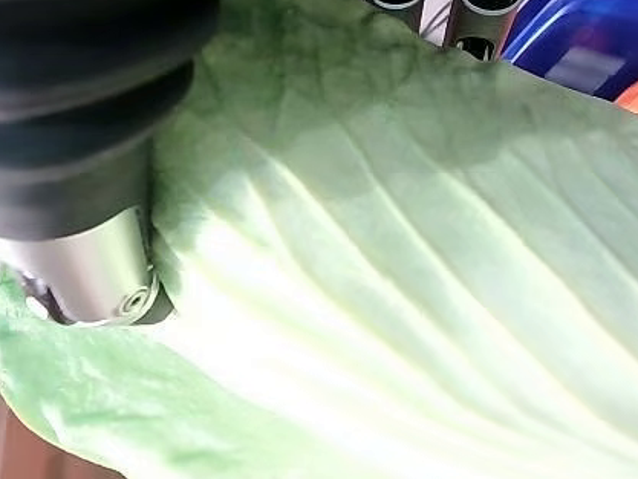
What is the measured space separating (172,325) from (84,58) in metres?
0.059

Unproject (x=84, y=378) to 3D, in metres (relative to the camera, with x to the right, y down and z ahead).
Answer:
(-0.051, 0.030, 0.111)

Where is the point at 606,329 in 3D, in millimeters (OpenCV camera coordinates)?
(47, 15, 77)

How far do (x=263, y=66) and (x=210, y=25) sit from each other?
27 millimetres

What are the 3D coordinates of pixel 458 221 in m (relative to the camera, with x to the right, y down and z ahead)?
(0.024, -0.003, 0.082)

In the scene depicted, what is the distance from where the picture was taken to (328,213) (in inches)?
3.28

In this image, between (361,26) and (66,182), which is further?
(361,26)

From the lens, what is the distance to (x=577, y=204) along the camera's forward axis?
82 mm

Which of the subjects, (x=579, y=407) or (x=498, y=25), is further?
(x=498, y=25)

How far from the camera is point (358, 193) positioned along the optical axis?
0.084m

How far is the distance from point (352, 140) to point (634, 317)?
55mm

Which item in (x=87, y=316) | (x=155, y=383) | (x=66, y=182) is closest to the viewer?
(x=66, y=182)

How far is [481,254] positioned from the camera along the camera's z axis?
8.1 centimetres

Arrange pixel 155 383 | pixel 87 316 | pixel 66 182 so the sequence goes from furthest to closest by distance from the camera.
pixel 155 383
pixel 87 316
pixel 66 182

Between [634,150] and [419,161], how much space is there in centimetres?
4.2

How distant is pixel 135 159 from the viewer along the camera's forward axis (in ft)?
0.242

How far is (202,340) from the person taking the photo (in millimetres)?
96

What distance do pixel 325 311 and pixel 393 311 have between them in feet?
0.039

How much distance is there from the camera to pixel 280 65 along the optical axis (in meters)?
0.089

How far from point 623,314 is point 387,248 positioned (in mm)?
40

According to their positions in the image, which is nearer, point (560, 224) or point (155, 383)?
point (560, 224)

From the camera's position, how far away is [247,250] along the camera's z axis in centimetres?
8.5

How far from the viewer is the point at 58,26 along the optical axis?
1.88 inches
